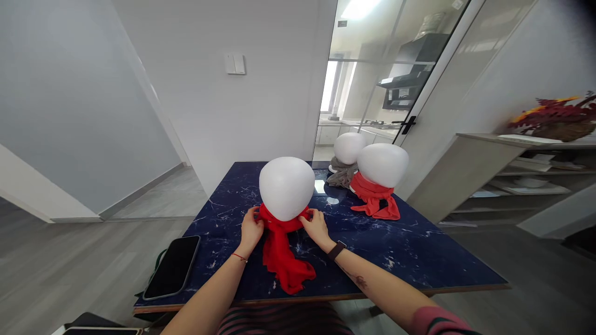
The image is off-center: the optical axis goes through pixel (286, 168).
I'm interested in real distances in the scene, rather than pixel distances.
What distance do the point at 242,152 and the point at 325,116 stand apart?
2825mm

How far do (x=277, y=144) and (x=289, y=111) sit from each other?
0.794 ft

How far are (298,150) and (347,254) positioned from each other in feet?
2.227

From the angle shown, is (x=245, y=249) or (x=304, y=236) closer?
(x=245, y=249)

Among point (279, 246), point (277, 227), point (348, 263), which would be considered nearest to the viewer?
point (348, 263)

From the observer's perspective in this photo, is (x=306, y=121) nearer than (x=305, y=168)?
No

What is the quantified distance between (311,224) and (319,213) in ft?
0.209

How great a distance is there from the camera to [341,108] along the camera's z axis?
9.768 ft

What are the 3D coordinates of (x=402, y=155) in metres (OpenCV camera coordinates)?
(0.412, -0.060, 0.511)

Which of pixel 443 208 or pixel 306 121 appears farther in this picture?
pixel 443 208

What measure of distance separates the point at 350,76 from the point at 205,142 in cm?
314.0

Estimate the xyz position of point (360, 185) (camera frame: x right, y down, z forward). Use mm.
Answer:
(309, 97, 604)

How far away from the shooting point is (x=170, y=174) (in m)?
2.261

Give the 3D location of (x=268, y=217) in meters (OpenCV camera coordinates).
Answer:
(-0.056, 0.205, 0.454)

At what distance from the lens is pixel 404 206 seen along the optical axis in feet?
1.882

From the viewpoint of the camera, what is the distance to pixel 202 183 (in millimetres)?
1141

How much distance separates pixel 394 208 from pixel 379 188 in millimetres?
103

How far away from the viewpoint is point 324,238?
1.216ft

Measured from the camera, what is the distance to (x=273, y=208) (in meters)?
0.373

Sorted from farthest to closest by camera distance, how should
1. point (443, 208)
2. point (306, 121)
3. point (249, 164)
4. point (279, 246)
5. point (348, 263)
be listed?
point (443, 208)
point (249, 164)
point (306, 121)
point (279, 246)
point (348, 263)

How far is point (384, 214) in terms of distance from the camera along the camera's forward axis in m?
0.517

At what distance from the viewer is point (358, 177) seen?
62.4 cm

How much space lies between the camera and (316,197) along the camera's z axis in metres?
0.625
